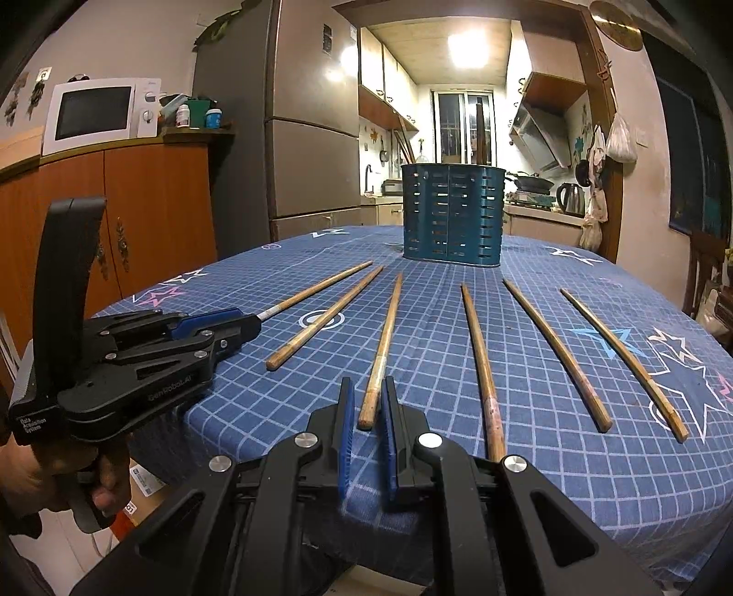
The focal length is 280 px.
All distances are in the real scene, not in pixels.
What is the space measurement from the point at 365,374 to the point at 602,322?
222mm

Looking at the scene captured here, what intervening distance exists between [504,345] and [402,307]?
9.5 centimetres

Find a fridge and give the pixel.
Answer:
[311, 137]

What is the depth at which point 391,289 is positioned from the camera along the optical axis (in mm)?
280

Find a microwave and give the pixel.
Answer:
(98,114)

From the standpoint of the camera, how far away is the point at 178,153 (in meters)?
0.672

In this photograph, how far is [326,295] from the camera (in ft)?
0.896

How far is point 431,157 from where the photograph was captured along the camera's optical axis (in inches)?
120.38

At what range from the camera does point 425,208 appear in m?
0.368

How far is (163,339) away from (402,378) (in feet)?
0.513

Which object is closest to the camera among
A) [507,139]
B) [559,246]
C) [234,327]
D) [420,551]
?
[420,551]

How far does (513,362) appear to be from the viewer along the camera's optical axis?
0.502 ft

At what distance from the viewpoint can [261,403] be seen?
0.421 feet

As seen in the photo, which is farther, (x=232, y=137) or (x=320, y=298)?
(x=232, y=137)

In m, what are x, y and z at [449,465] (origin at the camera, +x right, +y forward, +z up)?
(0.023, 0.066, -0.042)

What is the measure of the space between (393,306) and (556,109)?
2.382m

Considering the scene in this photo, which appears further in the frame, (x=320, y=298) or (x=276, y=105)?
(x=276, y=105)

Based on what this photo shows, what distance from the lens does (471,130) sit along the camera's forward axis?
9.172ft

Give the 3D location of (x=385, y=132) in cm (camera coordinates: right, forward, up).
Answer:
(24.5, 288.4, 215.7)
